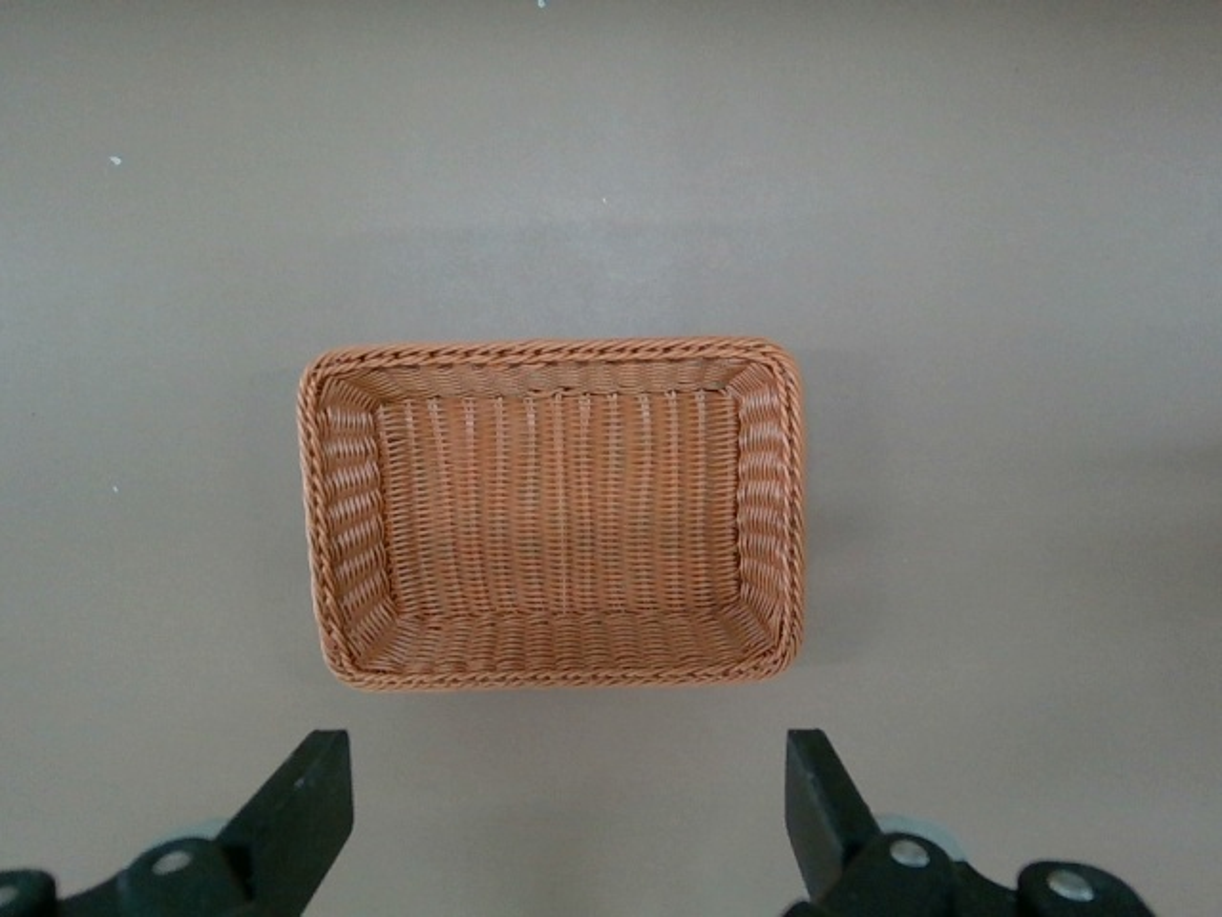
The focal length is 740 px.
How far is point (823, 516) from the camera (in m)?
0.565
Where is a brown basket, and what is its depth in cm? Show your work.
Location: (537, 511)
Endpoints: (308, 519), (801, 508)
Apparent span = √((801 − 308)² + (519 − 508)²) = 493 px
True span ≈ 33.7 cm
Distance = focal length × true span / apparent span = 740 × 33.7 / 493 = 50.6 cm
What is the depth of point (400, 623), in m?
0.568
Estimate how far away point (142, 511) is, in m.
0.563
